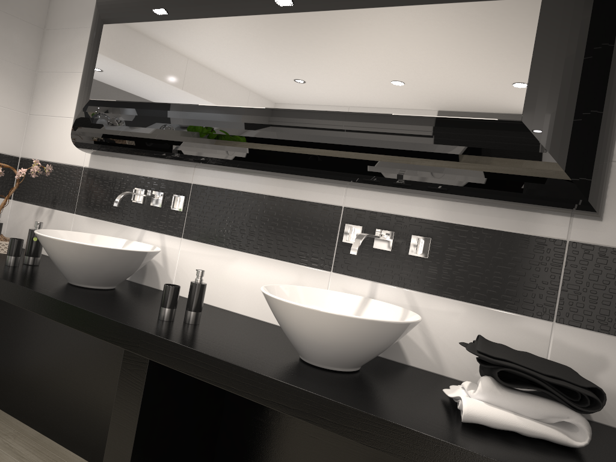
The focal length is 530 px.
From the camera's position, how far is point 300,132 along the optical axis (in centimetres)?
208

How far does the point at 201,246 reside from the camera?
2592mm

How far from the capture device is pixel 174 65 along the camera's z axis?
2451mm

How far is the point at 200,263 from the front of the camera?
8.47 feet

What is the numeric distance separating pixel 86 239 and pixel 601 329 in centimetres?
230

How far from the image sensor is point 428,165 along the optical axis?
1.84 meters

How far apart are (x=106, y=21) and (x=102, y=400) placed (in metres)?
1.89

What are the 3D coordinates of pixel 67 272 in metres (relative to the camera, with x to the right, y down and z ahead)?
(-1.06, 0.26, 2.35)

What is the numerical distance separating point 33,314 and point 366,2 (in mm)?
2346

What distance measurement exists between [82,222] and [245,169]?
124cm

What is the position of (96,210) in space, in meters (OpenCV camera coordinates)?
(-1.19, -0.01, 3.00)

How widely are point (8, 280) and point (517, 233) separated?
205 cm

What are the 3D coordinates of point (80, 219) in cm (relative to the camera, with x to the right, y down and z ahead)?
(-130, 3, 306)

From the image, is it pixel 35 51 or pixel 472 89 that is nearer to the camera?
pixel 472 89

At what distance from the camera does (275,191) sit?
2.41 meters

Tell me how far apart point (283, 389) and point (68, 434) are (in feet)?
5.56

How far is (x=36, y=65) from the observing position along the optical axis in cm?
344

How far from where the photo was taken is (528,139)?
5.42 ft

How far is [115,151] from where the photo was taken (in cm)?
280

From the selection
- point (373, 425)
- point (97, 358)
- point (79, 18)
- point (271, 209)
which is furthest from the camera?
point (79, 18)

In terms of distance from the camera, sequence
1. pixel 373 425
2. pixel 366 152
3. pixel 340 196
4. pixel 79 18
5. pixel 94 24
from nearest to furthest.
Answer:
pixel 373 425 < pixel 366 152 < pixel 340 196 < pixel 94 24 < pixel 79 18

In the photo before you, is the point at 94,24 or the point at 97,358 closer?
the point at 97,358

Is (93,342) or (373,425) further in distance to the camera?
(93,342)
